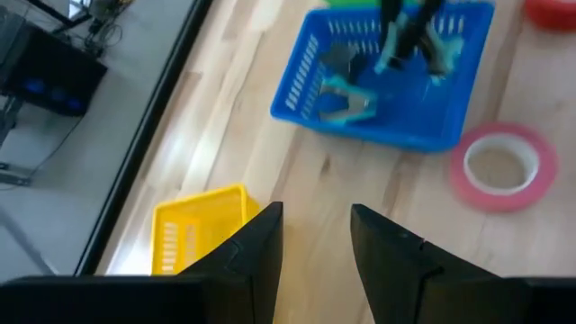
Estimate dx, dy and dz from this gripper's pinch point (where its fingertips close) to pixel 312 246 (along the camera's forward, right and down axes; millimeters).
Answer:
(165, 11, 57)

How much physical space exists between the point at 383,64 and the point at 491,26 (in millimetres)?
146

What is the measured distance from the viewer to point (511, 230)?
0.689 feet

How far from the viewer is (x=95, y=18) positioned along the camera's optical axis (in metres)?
2.659

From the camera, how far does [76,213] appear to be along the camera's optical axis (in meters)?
2.061

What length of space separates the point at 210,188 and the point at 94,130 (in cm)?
243.4

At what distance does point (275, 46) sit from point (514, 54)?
0.821 feet

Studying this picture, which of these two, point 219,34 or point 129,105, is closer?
point 219,34

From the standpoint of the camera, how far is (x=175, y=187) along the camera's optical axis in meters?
0.379

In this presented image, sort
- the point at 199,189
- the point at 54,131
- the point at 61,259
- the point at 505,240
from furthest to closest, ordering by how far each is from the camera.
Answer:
the point at 54,131 > the point at 61,259 > the point at 199,189 > the point at 505,240

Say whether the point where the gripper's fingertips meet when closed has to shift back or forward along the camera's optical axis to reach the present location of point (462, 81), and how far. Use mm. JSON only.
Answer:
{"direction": "forward", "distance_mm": 92}

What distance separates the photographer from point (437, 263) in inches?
2.47

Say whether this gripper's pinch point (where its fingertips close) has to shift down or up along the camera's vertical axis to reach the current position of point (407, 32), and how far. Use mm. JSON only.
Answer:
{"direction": "up", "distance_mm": 98}

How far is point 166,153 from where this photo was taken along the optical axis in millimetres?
407

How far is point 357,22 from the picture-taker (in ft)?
0.879

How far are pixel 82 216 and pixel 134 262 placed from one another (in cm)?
208.8

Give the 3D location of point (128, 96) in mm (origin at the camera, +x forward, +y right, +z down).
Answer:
(2217, -1244, -525)

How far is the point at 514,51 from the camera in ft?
0.794

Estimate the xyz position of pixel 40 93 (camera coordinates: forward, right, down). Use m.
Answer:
(2.165, -1.876, -0.541)

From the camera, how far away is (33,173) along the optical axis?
8.280 ft

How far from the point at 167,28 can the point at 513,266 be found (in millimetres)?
2619

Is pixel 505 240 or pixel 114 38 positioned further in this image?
pixel 114 38

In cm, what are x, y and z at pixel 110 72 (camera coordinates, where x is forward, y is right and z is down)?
(246.1, -153.8, -79.1)

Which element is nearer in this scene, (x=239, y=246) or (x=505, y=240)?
(x=239, y=246)

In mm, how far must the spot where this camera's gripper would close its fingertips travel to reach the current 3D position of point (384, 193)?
166

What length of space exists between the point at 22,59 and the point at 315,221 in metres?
2.698

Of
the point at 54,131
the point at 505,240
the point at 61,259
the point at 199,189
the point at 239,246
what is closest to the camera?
the point at 239,246
